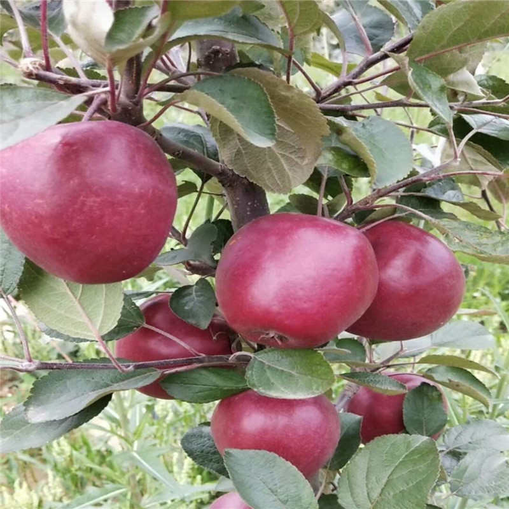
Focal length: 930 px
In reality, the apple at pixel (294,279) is 7.7 centimeters wide.
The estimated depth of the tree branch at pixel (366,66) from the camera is 47.6 centimeters.
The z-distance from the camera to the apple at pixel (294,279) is 43.5 centimeters.
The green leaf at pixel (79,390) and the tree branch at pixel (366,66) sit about 22.1 centimeters from each other.
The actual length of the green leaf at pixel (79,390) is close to 7.0 centimeters.
